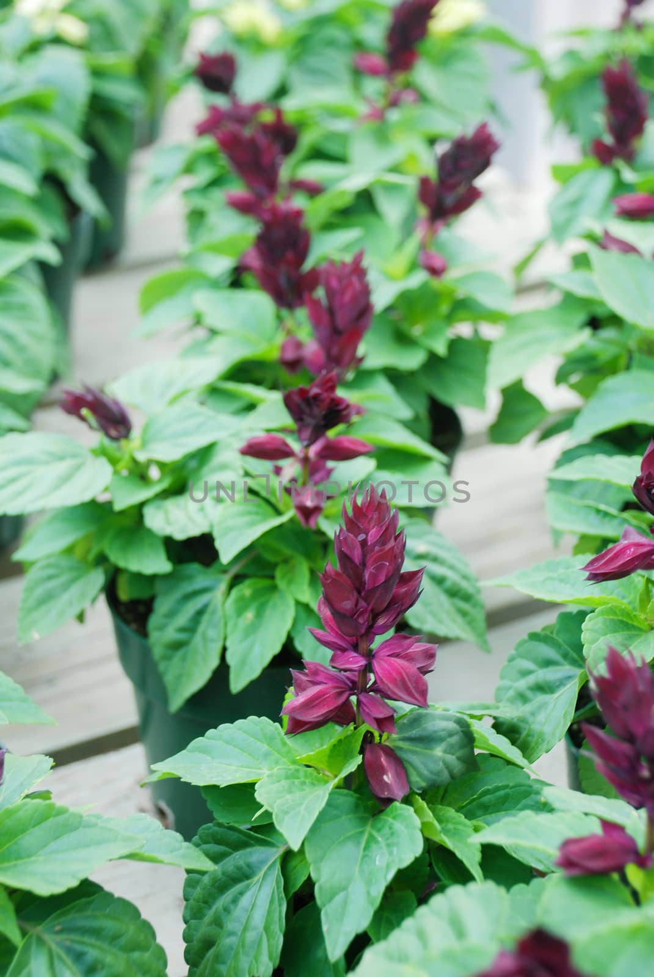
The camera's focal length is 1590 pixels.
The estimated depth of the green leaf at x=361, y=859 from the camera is 507 mm.
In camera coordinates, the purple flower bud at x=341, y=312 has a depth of 690 mm.
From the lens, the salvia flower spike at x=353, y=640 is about 537 mm away.
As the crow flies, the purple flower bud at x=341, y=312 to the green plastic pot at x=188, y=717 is 187 mm.
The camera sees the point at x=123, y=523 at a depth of 708 mm.
